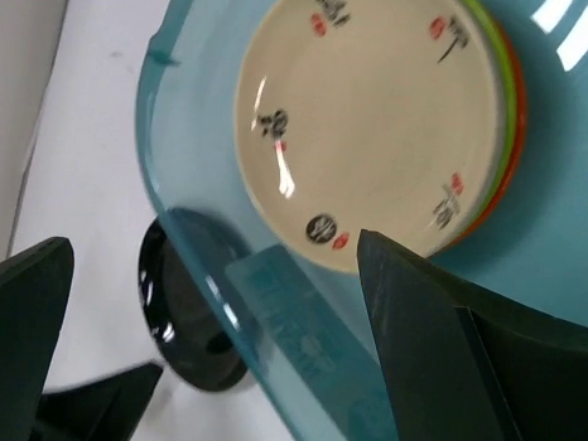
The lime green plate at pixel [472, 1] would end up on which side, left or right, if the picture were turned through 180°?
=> left
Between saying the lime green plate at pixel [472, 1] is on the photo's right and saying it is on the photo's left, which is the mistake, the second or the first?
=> the second
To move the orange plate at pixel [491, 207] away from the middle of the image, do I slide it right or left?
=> right
